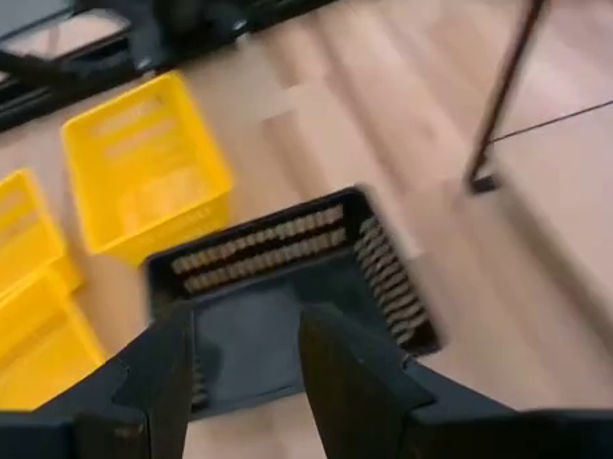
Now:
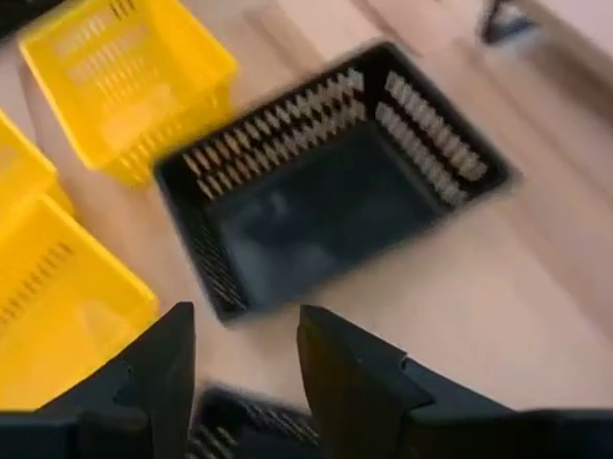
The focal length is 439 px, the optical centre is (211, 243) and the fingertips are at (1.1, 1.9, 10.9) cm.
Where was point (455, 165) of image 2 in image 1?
[402, 306]
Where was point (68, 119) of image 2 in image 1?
[87, 198]
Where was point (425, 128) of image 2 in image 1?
[383, 267]
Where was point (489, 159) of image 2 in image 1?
[426, 312]
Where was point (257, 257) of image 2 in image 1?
[225, 354]
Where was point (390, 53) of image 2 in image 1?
[365, 198]
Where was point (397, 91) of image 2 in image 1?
[367, 228]
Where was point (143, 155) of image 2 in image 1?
[143, 246]
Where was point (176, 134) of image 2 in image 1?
[174, 233]
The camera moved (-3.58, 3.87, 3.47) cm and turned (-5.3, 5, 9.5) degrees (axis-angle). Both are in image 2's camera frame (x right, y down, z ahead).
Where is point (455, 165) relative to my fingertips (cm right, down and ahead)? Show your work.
In image 1: (402, 306)
Lens distortion: small
With the camera's turn undone = (402, 306) rotated by (5.3, -5, -9.5) degrees = (361, 236)
Disparity in x = 361 − 455 = -94 px
Pixels from centre = 361 − 211 = 150 px
Depth = (focal length × move right − pixels from centre × move ahead) ÷ disparity = (439 × (-3.58) − 150 × 3.47) ÷ (-94) = (-1571.62 − 520.5) ÷ (-94) = -2092.12 ÷ (-94) = 22.3 cm
Right of the camera ≈ 12.6 cm
Down from the camera ≈ -4.0 cm
Offset = (right, down, depth) − fingertips = (12.6, -4.0, 22.3) − (1.1, 1.9, 10.9) = (11.5, -5.9, 11.4) cm
If I closed now, would that point be between the fingertips? no
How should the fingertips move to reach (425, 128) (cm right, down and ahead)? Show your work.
In image 1: (383, 267)
Lens distortion: small
With the camera's turn undone = (383, 267) rotated by (5.3, -5, -9.5) degrees = (339, 202)
Disparity in x = 339 − 425 = -86 px
Pixels from centre = 339 − 211 = 128 px
Depth = (focal length × move right − pixels from centre × move ahead) ÷ disparity = (439 × (-3.58) − 128 × 3.47) ÷ (-86) = (-1571.62 − 444.16) ÷ (-86) = -2015.78 ÷ (-86) = 23.4 cm
Right of the camera = (x − centre x) × depth ÷ focal length = (425 − 211) × 23.4 ÷ 439 = 11.4 cm
Down from the camera = (y − centre y) × depth ÷ focal length = (128 − 243) × 23.4 ÷ 439 = -6.1 cm
Offset = (right, down, depth) − fingertips = (11.4, -6.1, 23.4) − (1.1, 1.9, 10.9) = (10.3, -8.0, 12.5) cm
If I closed now, would that point be between the fingertips? no
